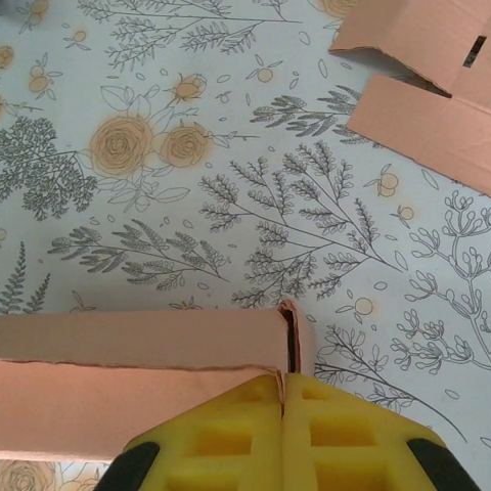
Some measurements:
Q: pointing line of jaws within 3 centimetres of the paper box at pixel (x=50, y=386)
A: No
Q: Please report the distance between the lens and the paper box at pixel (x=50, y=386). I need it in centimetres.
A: 10.5 centimetres or so.
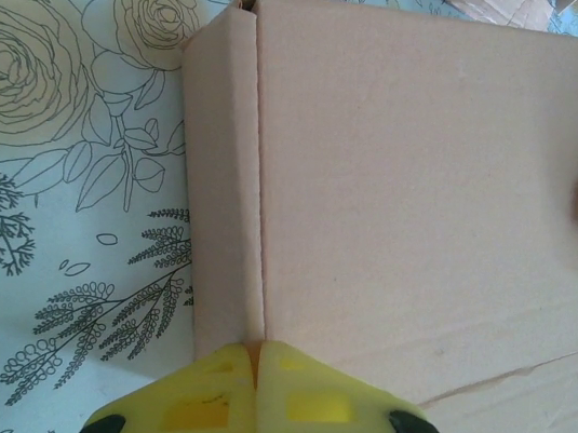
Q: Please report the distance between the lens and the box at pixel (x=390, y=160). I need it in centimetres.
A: 11.9 centimetres or so.
